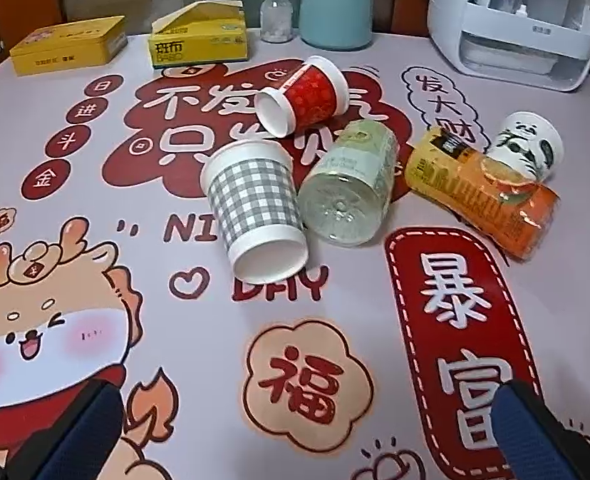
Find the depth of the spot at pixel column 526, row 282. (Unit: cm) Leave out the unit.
32.3
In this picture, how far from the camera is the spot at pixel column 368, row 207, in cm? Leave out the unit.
31.1
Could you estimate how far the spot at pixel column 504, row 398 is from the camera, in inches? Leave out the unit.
4.0
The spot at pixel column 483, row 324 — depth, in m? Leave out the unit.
0.295
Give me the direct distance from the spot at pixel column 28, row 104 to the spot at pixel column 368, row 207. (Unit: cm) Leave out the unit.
49.9
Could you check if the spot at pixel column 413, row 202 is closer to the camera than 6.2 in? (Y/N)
N
